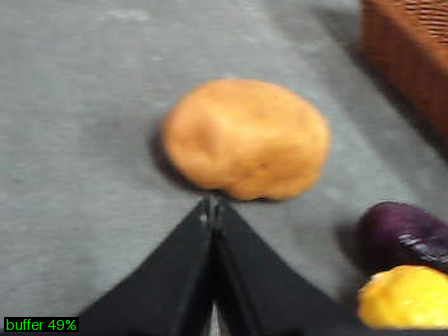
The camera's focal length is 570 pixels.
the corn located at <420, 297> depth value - 10 inches.
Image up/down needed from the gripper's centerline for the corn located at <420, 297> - Down.
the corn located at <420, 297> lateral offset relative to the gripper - Right: 3 inches.
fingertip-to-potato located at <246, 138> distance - 5 inches.
